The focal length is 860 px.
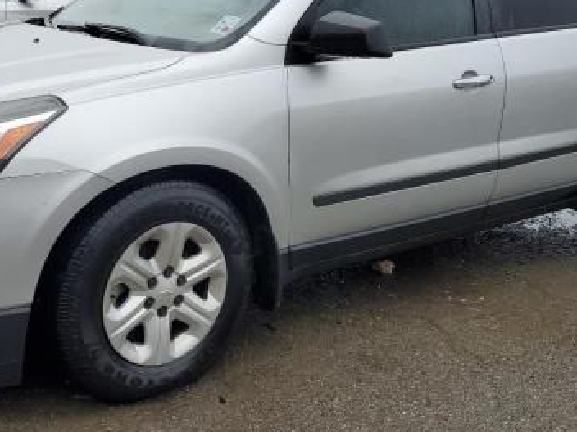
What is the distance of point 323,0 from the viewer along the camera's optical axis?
3.31m

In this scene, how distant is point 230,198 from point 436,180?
1000mm

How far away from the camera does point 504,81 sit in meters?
3.81

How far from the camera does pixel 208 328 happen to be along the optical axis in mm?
3106

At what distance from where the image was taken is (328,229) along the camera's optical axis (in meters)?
3.42

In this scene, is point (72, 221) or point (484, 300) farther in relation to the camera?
point (484, 300)

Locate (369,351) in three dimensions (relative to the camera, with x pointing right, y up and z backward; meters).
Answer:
(0.33, -0.55, -3.59)

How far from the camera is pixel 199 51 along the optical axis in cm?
310

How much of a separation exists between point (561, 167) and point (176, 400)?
2.25 m

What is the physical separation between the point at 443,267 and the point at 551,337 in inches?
35.8

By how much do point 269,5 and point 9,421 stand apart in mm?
1766

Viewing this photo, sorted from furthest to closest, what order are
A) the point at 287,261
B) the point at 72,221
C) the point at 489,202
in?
the point at 489,202
the point at 287,261
the point at 72,221

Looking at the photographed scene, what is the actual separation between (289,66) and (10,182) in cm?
114

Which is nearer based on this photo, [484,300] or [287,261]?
[287,261]

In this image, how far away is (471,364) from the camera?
3.53 m

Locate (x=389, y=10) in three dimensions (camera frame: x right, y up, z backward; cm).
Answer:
(42, 85, -354)

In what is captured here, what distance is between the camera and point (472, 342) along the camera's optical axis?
3.73 m

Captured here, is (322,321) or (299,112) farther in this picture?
(322,321)

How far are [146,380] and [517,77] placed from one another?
2.11 meters

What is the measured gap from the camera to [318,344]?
3.62m

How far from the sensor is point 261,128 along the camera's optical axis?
3.07 meters

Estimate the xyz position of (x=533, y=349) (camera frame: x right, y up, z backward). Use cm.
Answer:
(102, -55, -370)

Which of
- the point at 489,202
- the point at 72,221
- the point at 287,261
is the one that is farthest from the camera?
the point at 489,202
